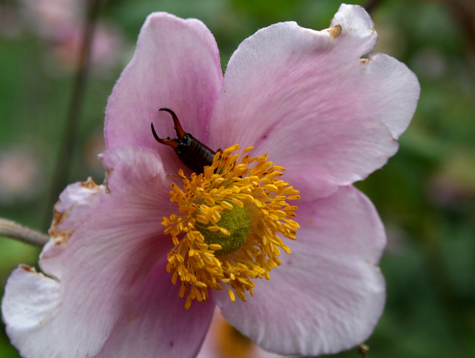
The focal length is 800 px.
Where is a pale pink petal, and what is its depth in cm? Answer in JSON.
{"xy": [316, 100], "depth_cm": 9.7}
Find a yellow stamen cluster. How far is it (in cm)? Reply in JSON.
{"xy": [208, 214], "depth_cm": 9.3}
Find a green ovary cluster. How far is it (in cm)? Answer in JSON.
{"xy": [234, 228], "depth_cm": 9.6}
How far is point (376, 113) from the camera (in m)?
0.10
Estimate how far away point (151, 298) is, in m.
0.10
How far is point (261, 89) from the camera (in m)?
0.09
